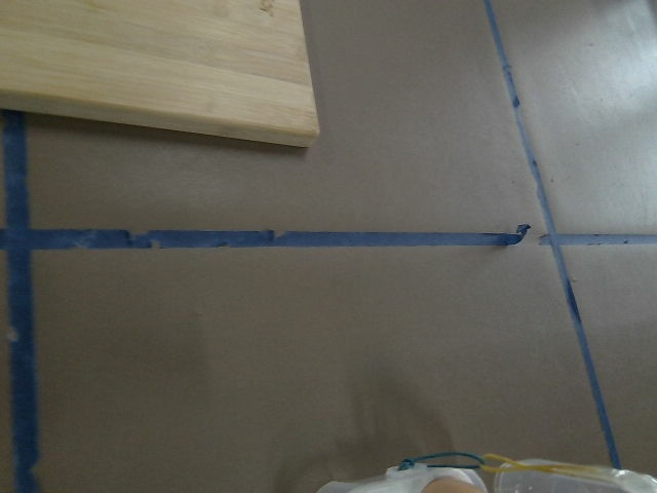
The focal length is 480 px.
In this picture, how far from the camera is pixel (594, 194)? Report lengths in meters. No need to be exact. 0.47m
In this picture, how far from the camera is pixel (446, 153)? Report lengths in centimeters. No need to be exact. 39cm
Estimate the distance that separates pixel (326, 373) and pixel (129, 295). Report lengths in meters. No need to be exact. 0.12m
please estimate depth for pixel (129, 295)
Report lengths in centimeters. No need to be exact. 24cm
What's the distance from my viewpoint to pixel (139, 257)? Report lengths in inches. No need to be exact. 10in
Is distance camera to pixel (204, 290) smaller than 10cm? No
